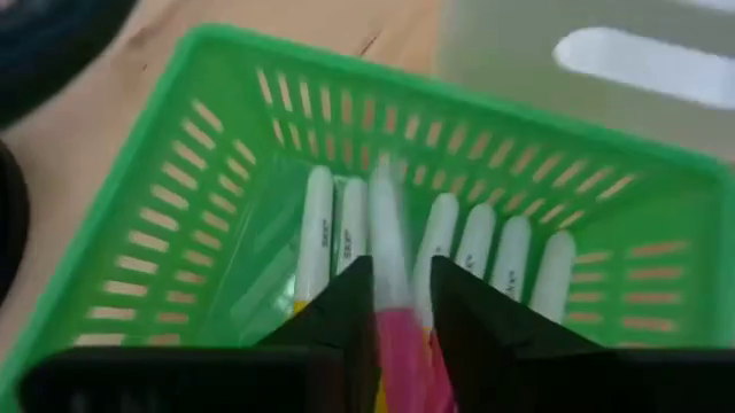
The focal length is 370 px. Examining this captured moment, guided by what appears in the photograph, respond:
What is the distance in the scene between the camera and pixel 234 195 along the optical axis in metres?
0.149

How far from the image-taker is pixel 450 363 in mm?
88

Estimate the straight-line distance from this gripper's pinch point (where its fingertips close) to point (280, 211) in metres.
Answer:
0.066

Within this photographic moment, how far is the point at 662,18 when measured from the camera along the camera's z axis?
181 millimetres

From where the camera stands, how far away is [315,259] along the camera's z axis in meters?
0.131

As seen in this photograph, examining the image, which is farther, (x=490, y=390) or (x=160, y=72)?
(x=160, y=72)

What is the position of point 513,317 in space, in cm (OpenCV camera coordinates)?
(2.7, 2.0, 6.9)

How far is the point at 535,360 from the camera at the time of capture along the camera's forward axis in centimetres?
5.3

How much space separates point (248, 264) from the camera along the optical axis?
0.482 feet

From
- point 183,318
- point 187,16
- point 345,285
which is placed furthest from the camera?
point 187,16

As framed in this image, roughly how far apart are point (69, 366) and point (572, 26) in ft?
0.718

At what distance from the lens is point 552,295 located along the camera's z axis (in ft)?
0.441

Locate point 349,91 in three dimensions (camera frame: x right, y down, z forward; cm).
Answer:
(-0.6, -3.7, 11.6)

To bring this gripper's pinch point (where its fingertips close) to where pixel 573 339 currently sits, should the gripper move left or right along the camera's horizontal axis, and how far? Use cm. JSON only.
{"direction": "right", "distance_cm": 2.4}

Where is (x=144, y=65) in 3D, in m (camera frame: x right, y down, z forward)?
(-0.108, -0.069, 0.177)

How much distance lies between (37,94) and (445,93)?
188 mm

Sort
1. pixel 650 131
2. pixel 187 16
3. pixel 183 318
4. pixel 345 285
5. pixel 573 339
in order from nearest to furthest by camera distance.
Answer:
pixel 573 339, pixel 345 285, pixel 183 318, pixel 650 131, pixel 187 16

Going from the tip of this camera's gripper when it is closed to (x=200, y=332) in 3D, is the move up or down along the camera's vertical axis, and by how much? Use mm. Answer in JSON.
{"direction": "down", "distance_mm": 27}

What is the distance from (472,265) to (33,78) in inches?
8.34

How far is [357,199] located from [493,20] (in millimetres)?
118

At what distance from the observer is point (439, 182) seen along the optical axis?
139 mm

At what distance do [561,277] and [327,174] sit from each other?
0.314 ft

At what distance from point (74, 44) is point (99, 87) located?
26mm

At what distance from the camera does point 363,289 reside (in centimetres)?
8.3

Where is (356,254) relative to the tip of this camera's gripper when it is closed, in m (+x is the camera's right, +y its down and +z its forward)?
(-0.015, -0.003, 0.023)

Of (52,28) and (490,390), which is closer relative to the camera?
(490,390)
